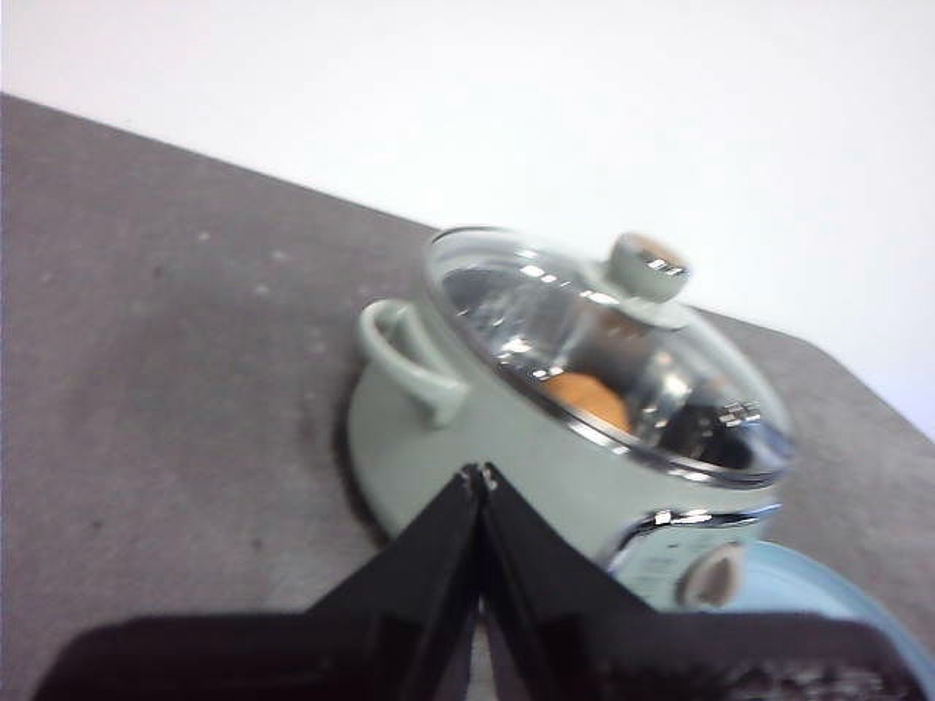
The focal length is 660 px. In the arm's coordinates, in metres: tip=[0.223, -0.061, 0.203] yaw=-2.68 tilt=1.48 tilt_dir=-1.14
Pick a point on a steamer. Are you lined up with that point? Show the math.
Steamer: pixel (570, 440)
Going straight down, the gripper lands: below the image
Error right in the image ≈ 0.067 m
Error up in the image ≈ 0.133 m
Image right, in the arm's axes = (cos(yaw), sin(yaw)) = (cos(-2.68), sin(-2.68)) = (-0.895, -0.445)
Image up, in the arm's axes = (-sin(yaw), cos(yaw)) = (0.445, -0.895)
Move = error right * image right + error up * image up = 0.067 * (-0.895, -0.445) + 0.133 * (0.445, -0.895) = (-0.001, -0.149) m
Goal = tip + move = (0.223, -0.061) + (-0.001, -0.149) = (0.222, -0.210) m
Length of the move = sqrt((-0.001)^2 + (-0.149)^2) = 0.149 m
Lined up (within 0.02 m)? 0.149 >= 0.02, so no
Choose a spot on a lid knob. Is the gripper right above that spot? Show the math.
Lid knob: pixel (646, 263)
Going straight down, the gripper lands: below the image
Error right in the image ≈ 0.093 m
Error up in the image ≈ 0.226 m
Image right, in the arm's axes = (cos(yaw), sin(yaw)) = (cos(-2.68), sin(-2.68)) = (-0.895, -0.445)
Image up, in the arm's axes = (-sin(yaw), cos(yaw)) = (0.445, -0.895)
Move = error right * image right + error up * image up = 0.093 * (-0.895, -0.445) + 0.226 * (0.445, -0.895) = (0.017, -0.244) m
Goal = tip + move = (0.223, -0.061) + (0.017, -0.244) = (0.240, -0.305) m
Length of the move = sqrt(0.017^2 + (-0.244)^2) = 0.245 m
Lined up (within 0.02 m)? 0.245 >= 0.02, so no
